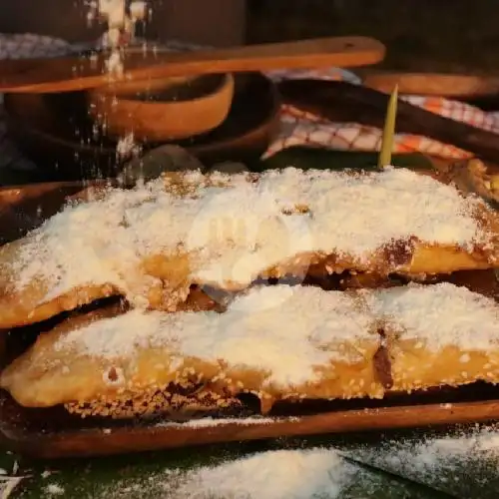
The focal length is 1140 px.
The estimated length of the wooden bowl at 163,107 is 80 mm.
